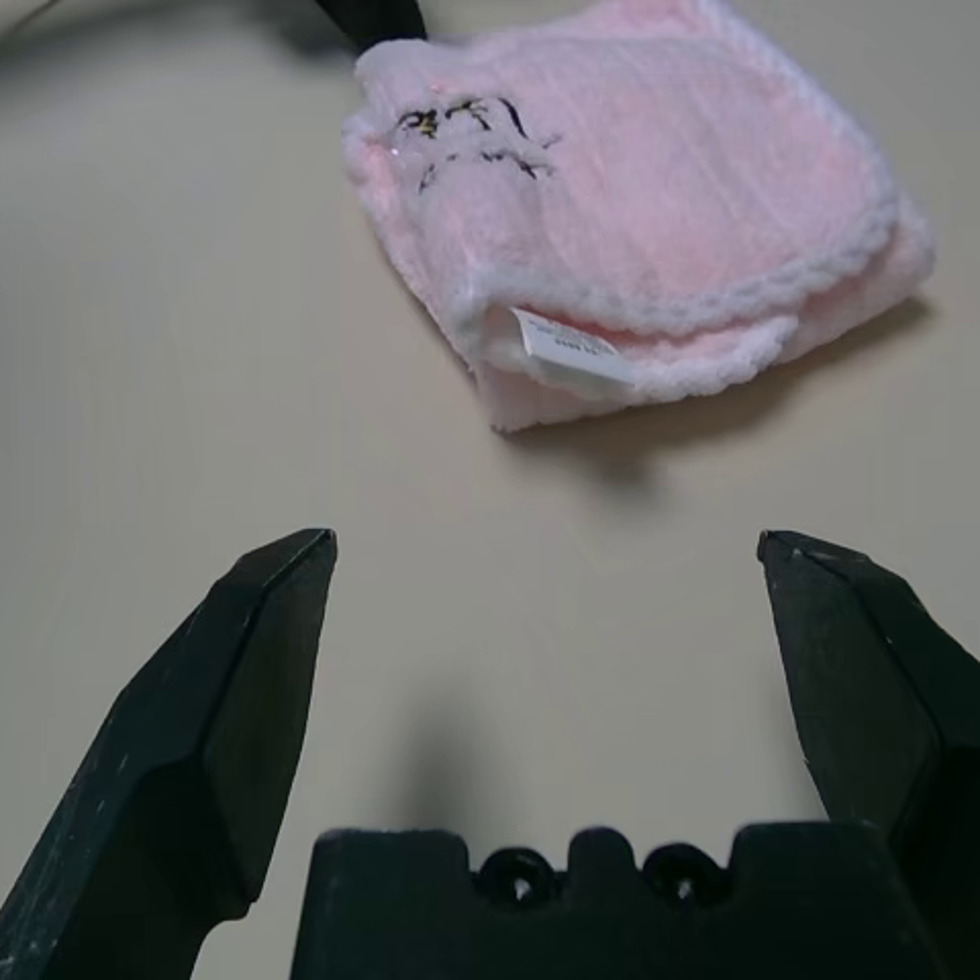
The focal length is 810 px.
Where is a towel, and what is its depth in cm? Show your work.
Pixel: (631, 213)
Edges: (384, 250), (881, 154)
Apparent size = sqrt((881 - 384)**2 + (250 - 154)**2) = 506 px
True size ~ 13.7 cm
Distance from the camera = focal length * true size / apparent size = 810 * 13.7 / 506 = 21.9 cm
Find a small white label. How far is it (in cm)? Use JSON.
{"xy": [550, 341], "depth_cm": 17.3}
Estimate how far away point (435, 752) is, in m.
0.152
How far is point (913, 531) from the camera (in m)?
0.177
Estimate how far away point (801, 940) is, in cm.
5.4
